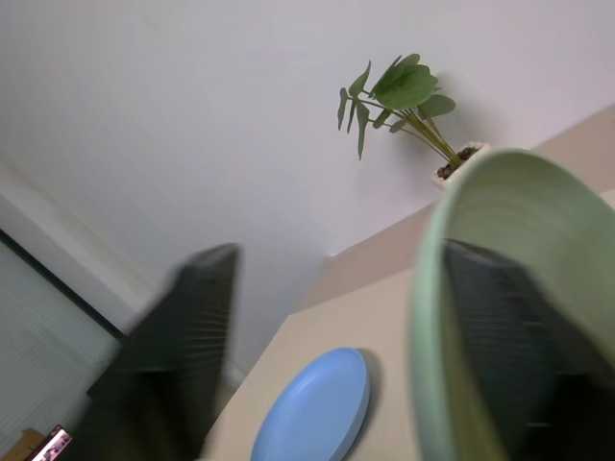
depth to pixel (324, 433): 16.5 inches
depth to pixel (597, 261): 6.5 inches
depth to pixel (436, 98): 21.3 inches
depth to pixel (184, 93): 33.6 inches
depth to pixel (287, 403): 20.3 inches
depth to pixel (473, 404): 3.1 inches
